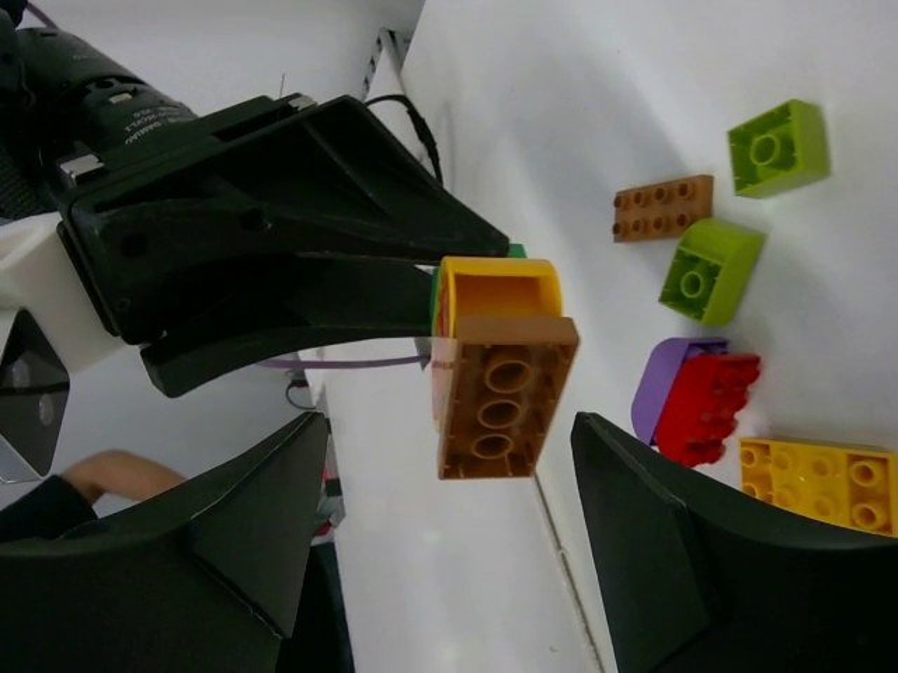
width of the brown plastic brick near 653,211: 3.1 centimeters
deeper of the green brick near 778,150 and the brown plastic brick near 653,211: the brown plastic brick
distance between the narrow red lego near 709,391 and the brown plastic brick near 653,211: 11.2 centimeters
